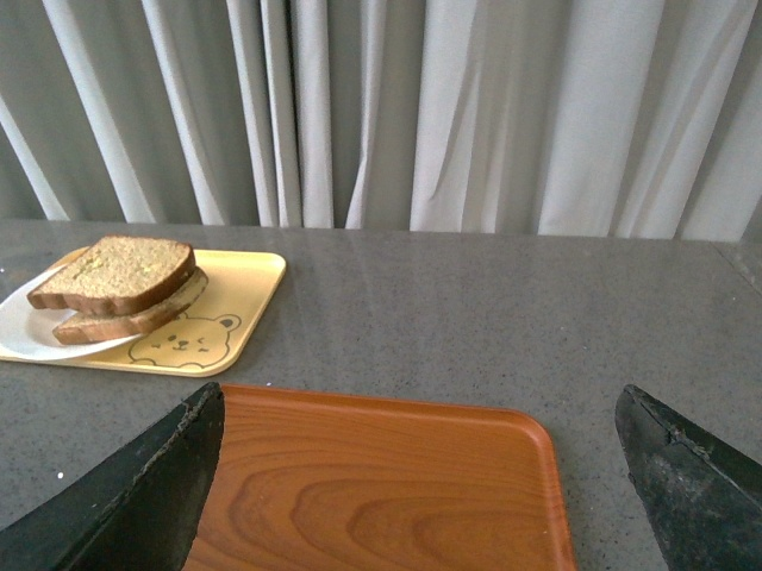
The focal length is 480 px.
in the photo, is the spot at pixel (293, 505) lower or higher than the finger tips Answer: The spot at pixel (293, 505) is lower in the photo.
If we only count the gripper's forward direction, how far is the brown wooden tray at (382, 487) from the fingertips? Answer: Depth-wise, along the approach, the brown wooden tray at (382, 487) lies in front of the fingers by 6.1 in.
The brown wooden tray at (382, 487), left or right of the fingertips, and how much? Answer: The lateral offset of the brown wooden tray at (382, 487) from the gripper fingertips is 0.3 in to the left.
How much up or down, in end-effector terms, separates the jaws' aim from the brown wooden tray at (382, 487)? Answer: In the gripper's own frame, the brown wooden tray at (382, 487)'s up/down displacement from the approach line is 9.1 in down.
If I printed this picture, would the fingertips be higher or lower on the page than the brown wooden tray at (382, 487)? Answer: In the picture, the fingertips appear higher than the brown wooden tray at (382, 487).
